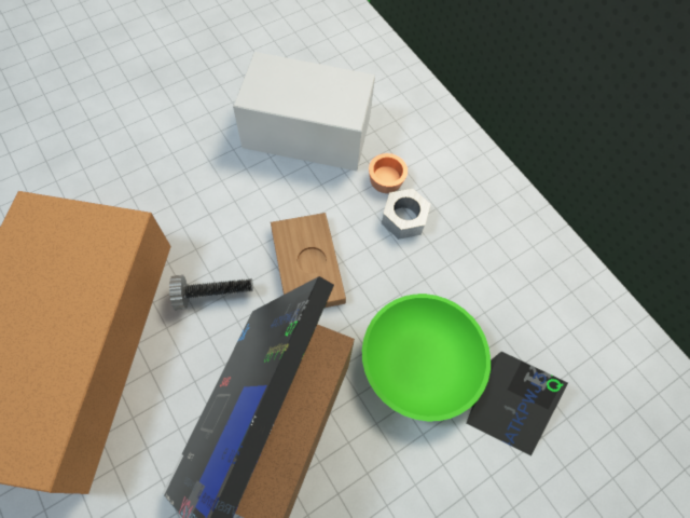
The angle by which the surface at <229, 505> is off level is 25 deg.
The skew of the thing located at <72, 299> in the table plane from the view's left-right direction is 81 deg.
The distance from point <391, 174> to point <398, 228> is 56 mm.
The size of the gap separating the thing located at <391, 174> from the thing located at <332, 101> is 9 mm.
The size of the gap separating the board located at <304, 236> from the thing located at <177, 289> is 20 mm.
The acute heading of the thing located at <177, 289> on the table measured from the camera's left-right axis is 7 deg.
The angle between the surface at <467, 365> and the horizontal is 43 deg.
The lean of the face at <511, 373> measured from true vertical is 61 deg.
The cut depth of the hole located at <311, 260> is 3 mm.
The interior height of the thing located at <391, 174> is 11 mm.
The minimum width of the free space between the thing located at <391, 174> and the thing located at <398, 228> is 7 mm.
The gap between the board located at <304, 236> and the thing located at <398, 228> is 41 mm.
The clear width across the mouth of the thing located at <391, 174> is 24 mm.
